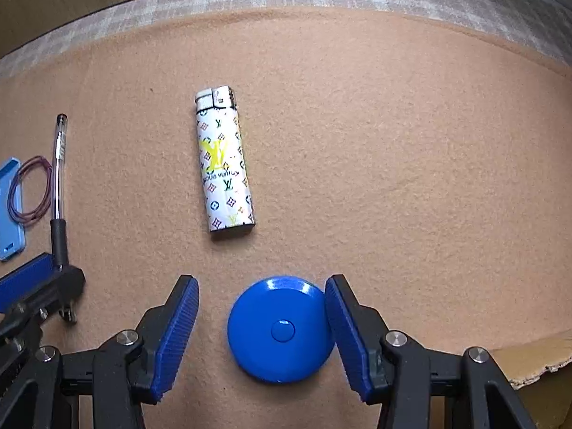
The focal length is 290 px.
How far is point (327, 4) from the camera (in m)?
0.179
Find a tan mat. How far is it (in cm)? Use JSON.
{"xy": [402, 163], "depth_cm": 14.3}
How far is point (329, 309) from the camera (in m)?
0.110
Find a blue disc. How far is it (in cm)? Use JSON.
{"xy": [280, 335], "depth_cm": 11.9}
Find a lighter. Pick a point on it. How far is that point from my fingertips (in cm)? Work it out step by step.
Where the fingertips would meet: at (262, 286), depth ≈ 12.9 cm
Lighter: at (222, 170), depth ≈ 14.3 cm
Forward = object depth - fingertip depth = 14.3 - 12.9 = 1.4 cm
Right of the fingertips ≈ -2.0 cm
Down from the fingertips ≈ -5.4 cm
Distance = √(forward² + right² + down²) = √(1.4² + (-2.0)² + (-5.4)²) = 5.9 cm
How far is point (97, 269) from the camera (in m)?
0.149
